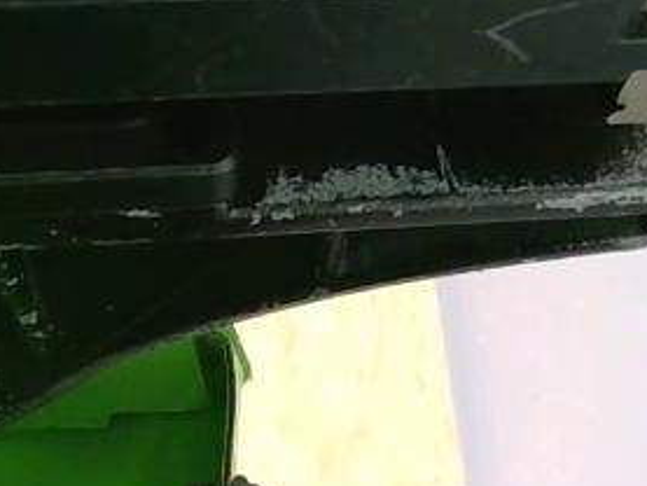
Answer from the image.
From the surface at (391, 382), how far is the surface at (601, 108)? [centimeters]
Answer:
about 46.2 centimeters
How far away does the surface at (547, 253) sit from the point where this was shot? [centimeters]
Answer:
about 10.9 centimeters
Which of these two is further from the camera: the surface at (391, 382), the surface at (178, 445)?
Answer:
the surface at (391, 382)
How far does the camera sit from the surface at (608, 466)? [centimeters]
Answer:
about 69.3 centimeters
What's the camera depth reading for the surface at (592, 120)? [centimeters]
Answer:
about 10.2 centimeters
